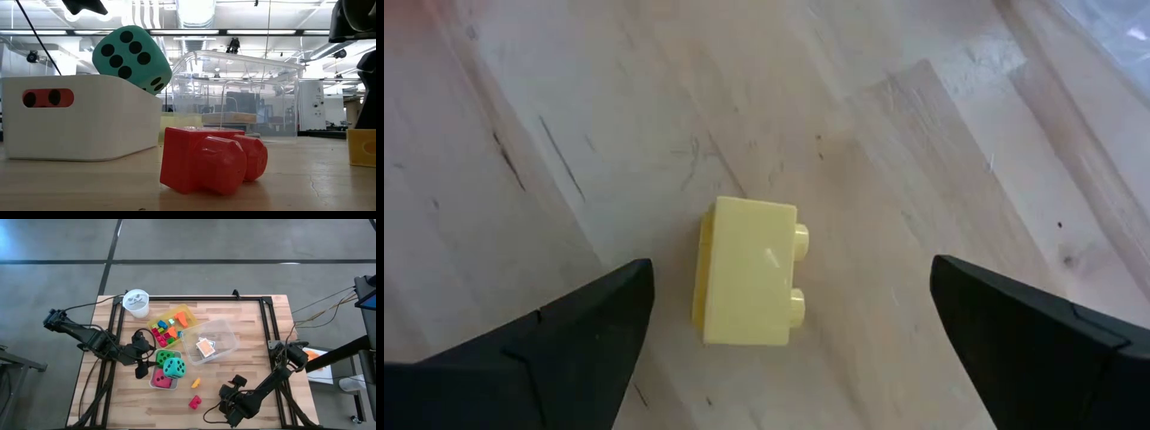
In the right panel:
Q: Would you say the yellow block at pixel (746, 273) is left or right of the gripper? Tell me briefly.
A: Left!
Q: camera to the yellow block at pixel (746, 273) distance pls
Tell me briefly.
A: 3.2 in or so.
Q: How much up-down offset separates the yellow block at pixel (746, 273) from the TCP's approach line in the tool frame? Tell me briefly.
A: 0.6 in up in the wrist view.
